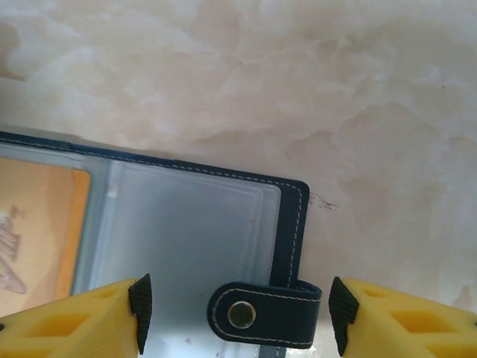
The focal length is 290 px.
How far must the end effector travel sideways and vertically to aim directly at the round metal snap @ <242, 313>?

Right 0.0 in and down 0.6 in

How far must the end effector travel sideways and vertically to aim directly at the card holder @ <214, 233>?

Left 0.4 in and up 0.1 in

How far must the end effector travel sideways and vertically to aim directly at the orange credit card @ <43, 198>?

Left 3.1 in and up 0.7 in

how far do I still have to push forward to be even with the orange credit card @ <43, 198>

~1.3 in

2 in forward along the gripper axis — would that still leave it short of the card holder @ <214, 233>?

No

